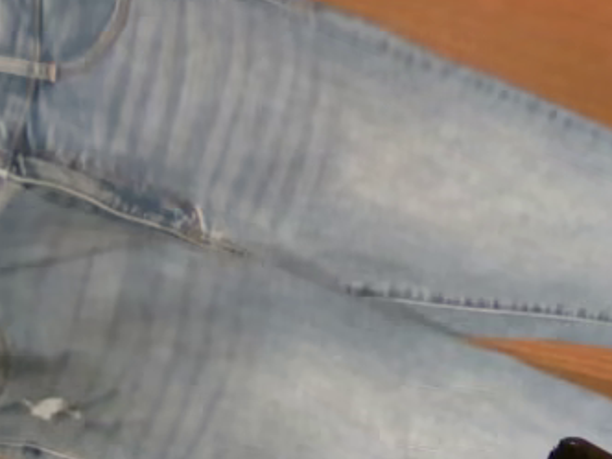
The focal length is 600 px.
**Measure the point at (6, 148) to the point at (605, 437), straight line.
(A) 86.3 cm
(B) 53.1 cm**
B

**Measure the point at (201, 358) to the point at (111, 286), straight line.
(A) 8.5 cm
(B) 4.5 cm**
A

**Measure the point at (603, 424) to the point at (327, 122), straight line.
(A) 34.4 cm
(B) 19.0 cm
(C) 62.0 cm**
A

**For this image, determine the depth of the point at (201, 358).
(A) 43.8 cm
(B) 302.6 cm
(C) 83.4 cm
(D) 158.8 cm**
A

**Depth estimate for the point at (111, 286), please.
(A) 62.3 cm
(B) 42.7 cm**
B

**How much distance separates the camera from the point at (605, 437)?
(A) 96.3 cm
(B) 51.3 cm**
B

**How far does the point at (327, 122) lie from the point of view of this shot?
(A) 48.0 cm
(B) 24.8 cm**
A

**What's the camera's distance to the point at (467, 24)?
(A) 26.2 cm
(B) 51.7 cm**
B

